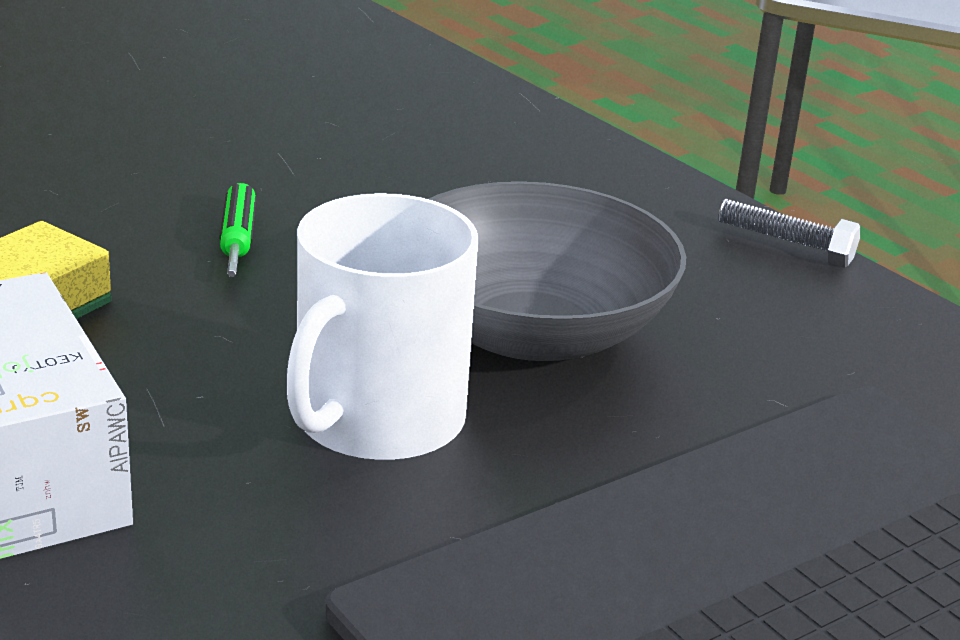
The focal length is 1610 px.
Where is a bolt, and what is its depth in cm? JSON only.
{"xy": [796, 230], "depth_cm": 101.7}
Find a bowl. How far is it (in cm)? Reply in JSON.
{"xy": [563, 268], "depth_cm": 96.1}
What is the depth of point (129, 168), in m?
1.069
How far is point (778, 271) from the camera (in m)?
1.001
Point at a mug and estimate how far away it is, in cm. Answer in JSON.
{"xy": [383, 325], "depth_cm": 76.2}
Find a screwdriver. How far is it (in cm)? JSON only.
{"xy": [237, 223], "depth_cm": 97.1}
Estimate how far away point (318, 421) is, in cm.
77.2
